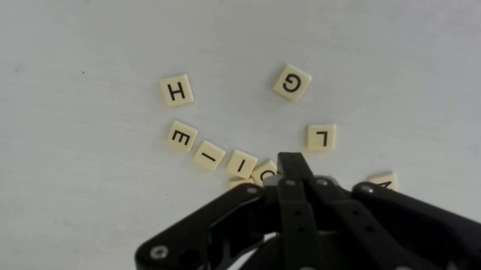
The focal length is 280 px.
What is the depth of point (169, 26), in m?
0.170
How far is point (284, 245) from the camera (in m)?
0.080
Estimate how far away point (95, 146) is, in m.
0.206
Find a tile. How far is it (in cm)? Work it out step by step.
Location: (293, 81)
Endpoints: (284, 96), (300, 70)
Apparent span = √((300 − 284)² + (96 − 70)²) = 31 px
Physical span ≈ 2.0 cm
Depth = focal length × physical span ÷ apparent span = 280 × 2.0 ÷ 31 = 18.1 cm
